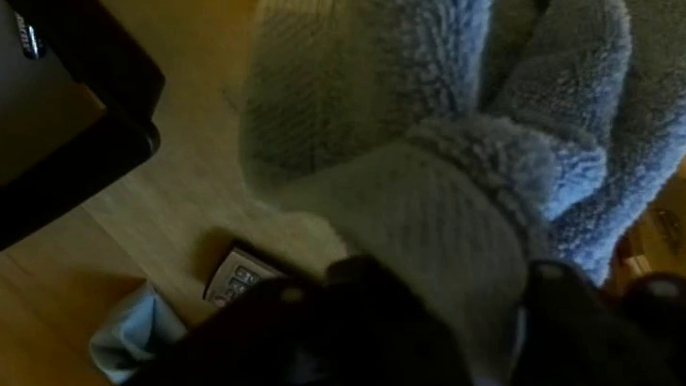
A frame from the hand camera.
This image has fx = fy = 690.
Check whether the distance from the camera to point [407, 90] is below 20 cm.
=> Yes
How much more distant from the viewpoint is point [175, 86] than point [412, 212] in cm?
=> 20.2 cm
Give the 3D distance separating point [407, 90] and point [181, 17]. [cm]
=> 19.2 cm
